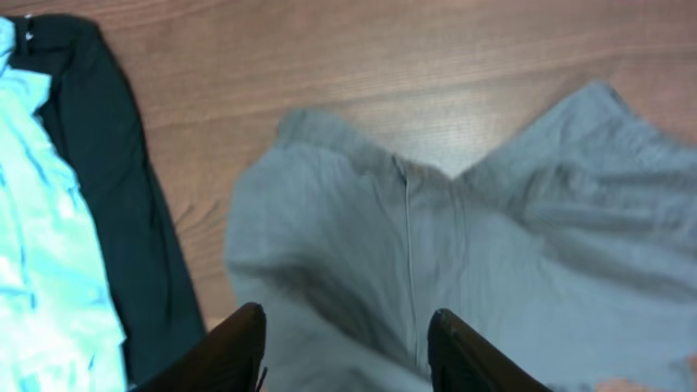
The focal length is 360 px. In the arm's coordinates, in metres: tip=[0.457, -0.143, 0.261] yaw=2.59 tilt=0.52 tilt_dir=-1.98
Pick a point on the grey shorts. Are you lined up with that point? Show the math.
Grey shorts: pixel (542, 243)
Spot straight below the gripper: (368, 251)
Gap right in the picture: about 0.130 m
Gap up in the picture: about 0.012 m
Picture right, in the arm's axes = (cos(yaw), sin(yaw)) = (cos(2.59), sin(2.59)) = (-0.852, 0.524)
Picture up, in the arm's axes = (-sin(yaw), cos(yaw)) = (-0.524, -0.852)
Move = gap right * picture right + gap up * picture up = 0.130 * (-0.852, 0.524) + 0.012 * (-0.524, -0.852) = (-0.117, 0.058) m
Target = tip + move = (0.457, -0.143) + (-0.117, 0.058) = (0.340, -0.085) m
Length of the move = sqrt((-0.117)^2 + 0.058^2) = 0.131 m
Lined up (within 0.02 m)? 0.131 >= 0.02, so no
